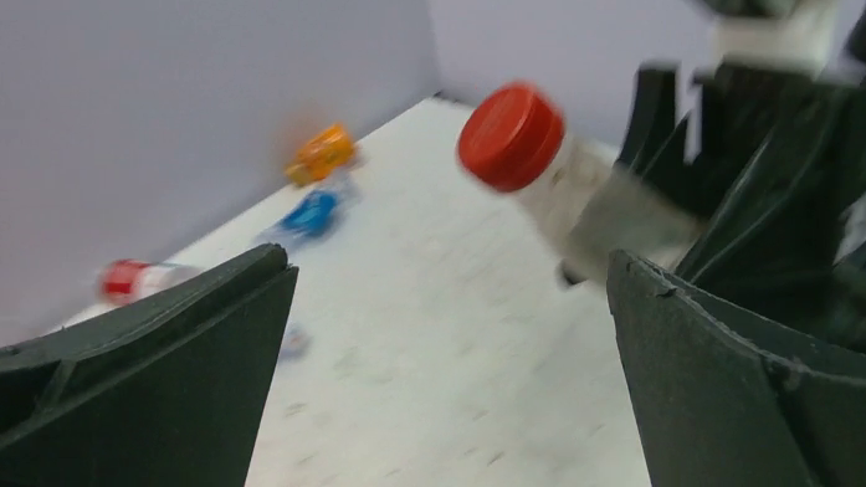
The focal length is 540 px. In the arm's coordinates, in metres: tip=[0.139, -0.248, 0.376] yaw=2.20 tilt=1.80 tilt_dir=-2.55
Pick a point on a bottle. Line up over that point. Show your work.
Bottle: at (524, 145)
Where the gripper would land: below the image
Offset right in the image ≈ 0.026 m
Offset up in the image ≈ 0.056 m
Image right, in the arm's axes = (cos(yaw), sin(yaw)) = (cos(2.20), sin(2.20)) = (-0.589, 0.808)
Image up, in the arm's axes = (-sin(yaw), cos(yaw)) = (-0.808, -0.589)
Move = offset right × image right + offset up × image up = 0.026 × (-0.589, 0.808) + 0.056 × (-0.808, -0.589) = (-0.061, -0.012) m
New position = tip + move = (0.139, -0.248) + (-0.061, -0.012) = (0.078, -0.260) m
Length of the move = √((-0.061)² + (-0.012)²) = 0.062 m
Lined up already (within 0.02 m)? 0.062 ≥ 0.02, so no
